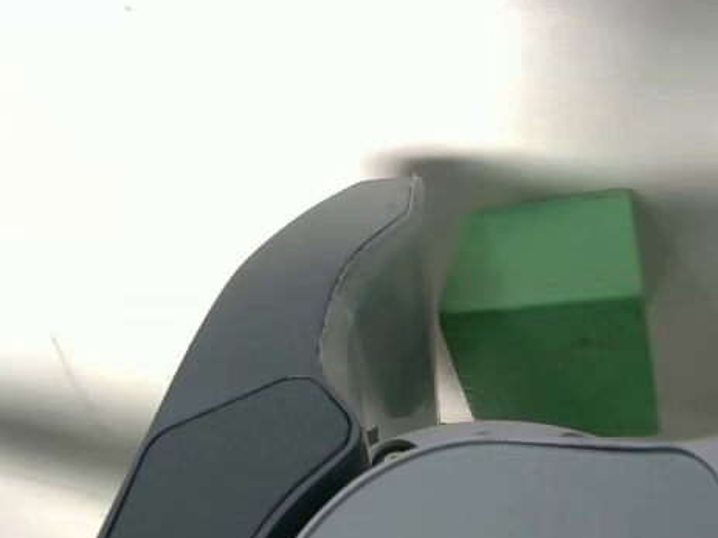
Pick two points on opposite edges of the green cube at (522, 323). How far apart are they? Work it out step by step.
Actual size ~ 3.9 cm
Edges: (443, 332), (645, 311)
Size in the image = sqrt((645 - 443)**2 + (332 - 311)**2) = 203 px
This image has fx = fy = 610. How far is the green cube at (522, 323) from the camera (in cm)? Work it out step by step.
Depth = focal length * actual size / size in the image = 610 * 3.9 / 203 = 11.7 cm
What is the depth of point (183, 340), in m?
0.210
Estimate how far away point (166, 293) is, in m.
0.198
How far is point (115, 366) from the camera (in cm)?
22.8
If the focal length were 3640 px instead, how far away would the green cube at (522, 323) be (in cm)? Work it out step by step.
Depth = focal length * actual size / size in the image = 3640 * 3.9 / 203 = 69.9 cm
